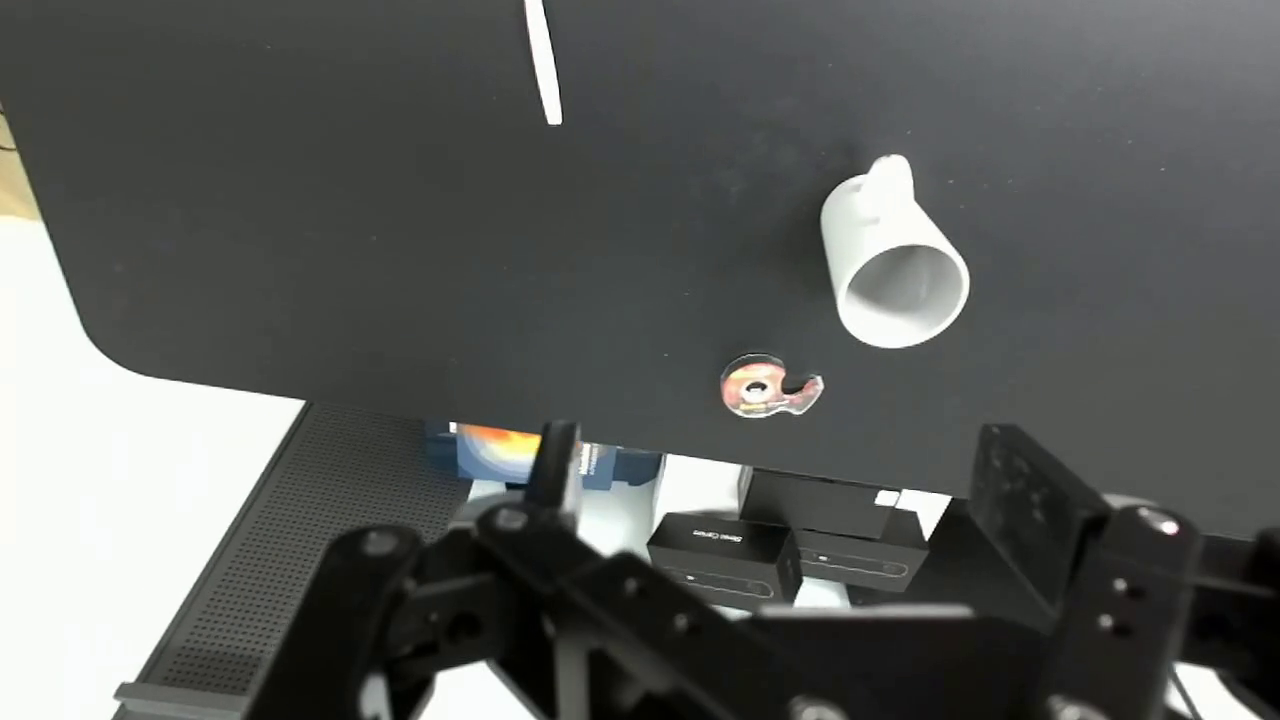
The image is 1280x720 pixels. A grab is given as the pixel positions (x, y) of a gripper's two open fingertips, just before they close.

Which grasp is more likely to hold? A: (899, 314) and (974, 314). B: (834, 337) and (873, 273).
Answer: B

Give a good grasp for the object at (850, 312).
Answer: [[823, 295], [927, 210]]

